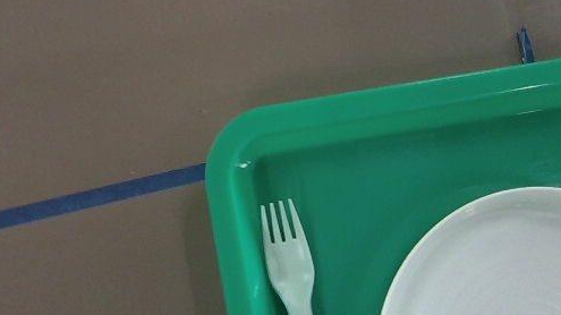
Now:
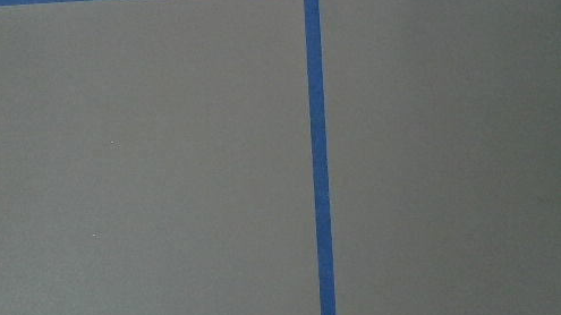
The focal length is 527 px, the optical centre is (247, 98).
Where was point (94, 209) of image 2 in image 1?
out of view
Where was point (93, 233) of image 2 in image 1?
out of view
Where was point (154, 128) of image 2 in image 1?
out of view
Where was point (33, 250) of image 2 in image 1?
out of view
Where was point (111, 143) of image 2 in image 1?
out of view
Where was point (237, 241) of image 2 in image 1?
out of view
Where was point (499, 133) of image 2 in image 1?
out of view
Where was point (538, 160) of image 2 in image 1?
out of view
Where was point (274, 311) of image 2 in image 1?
out of view
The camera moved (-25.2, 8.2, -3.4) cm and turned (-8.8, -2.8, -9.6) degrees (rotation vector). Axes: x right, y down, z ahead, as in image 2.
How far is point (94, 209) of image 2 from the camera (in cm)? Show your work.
Match in image 1: out of view, so can't triangulate
Depth ≈ 36.7 cm
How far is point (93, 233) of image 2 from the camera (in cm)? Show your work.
Match in image 1: out of view, so can't triangulate
Depth ≈ 36.7 cm
